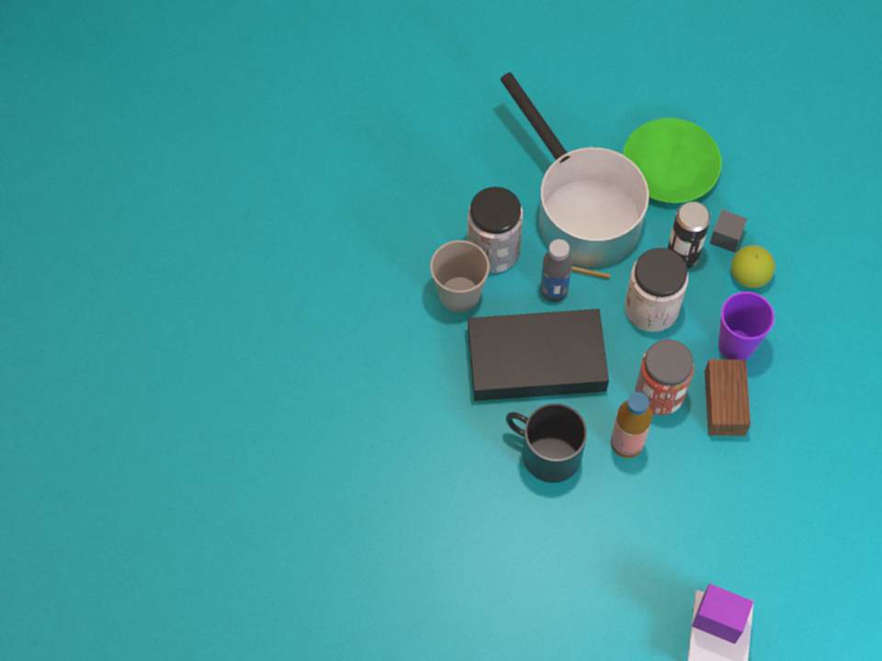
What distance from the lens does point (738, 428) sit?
7.702 ft

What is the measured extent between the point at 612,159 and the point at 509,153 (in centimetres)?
18.8

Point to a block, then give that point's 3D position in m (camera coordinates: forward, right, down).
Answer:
(727, 397), at (2.352, 0.433, 0.102)

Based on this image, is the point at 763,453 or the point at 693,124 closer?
the point at 763,453

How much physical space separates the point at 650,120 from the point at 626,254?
263 millimetres

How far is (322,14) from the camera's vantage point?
2.720 m

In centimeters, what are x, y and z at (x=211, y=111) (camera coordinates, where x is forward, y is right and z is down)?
(263.6, -38.9, -37.2)

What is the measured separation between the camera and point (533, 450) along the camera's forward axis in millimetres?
2269

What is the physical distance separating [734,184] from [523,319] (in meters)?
0.448

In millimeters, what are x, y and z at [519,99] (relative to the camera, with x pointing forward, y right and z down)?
(2505, 127, -372)

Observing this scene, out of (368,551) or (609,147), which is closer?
(368,551)

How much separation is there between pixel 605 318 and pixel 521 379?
0.625 ft

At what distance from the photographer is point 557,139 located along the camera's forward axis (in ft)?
8.181

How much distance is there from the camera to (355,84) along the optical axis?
8.719 ft

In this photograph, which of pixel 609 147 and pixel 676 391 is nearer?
pixel 676 391

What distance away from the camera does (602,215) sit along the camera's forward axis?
99.96 inches

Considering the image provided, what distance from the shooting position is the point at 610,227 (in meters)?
2.529

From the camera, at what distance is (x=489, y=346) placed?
239.8 cm
